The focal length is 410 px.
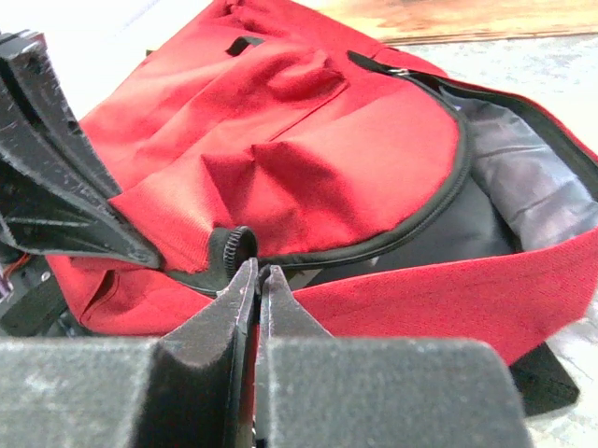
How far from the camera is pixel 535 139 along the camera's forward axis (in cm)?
25.1

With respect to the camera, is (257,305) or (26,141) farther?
(26,141)

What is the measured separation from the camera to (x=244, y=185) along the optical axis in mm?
227

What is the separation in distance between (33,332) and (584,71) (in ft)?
1.767

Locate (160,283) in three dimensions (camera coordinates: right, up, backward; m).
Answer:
(-0.080, -0.034, -0.230)

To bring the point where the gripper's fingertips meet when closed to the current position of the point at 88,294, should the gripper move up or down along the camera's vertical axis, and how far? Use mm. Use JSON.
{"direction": "down", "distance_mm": 29}

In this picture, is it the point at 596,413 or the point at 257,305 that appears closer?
the point at 257,305

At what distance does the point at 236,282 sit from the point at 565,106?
0.355m

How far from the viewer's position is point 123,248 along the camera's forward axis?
0.196 meters

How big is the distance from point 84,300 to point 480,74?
0.392 metres

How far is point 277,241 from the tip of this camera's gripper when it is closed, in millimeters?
74

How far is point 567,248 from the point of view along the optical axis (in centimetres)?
18.7

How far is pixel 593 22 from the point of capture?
376mm

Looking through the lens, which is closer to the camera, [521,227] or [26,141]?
[26,141]

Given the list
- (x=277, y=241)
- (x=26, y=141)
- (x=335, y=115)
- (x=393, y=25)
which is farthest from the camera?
(x=393, y=25)

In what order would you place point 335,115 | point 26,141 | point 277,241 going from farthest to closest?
point 335,115 > point 277,241 > point 26,141

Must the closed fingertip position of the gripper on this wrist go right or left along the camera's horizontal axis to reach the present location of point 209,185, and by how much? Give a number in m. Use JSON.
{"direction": "left", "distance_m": 0.027}

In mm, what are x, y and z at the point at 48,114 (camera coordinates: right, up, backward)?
(-120, 52, -186)

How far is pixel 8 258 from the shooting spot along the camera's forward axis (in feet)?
1.295

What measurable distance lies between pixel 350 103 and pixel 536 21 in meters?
0.232

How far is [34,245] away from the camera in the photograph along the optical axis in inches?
8.34

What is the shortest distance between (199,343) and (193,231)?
0.315 ft

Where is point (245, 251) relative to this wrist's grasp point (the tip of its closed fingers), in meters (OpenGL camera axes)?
(-0.008, 0.007, -0.011)

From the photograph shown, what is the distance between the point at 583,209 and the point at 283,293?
0.184m

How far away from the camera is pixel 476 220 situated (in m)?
0.255

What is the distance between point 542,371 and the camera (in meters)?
0.243

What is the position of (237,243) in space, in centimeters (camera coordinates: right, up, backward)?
(-2.4, -0.7, -15.6)
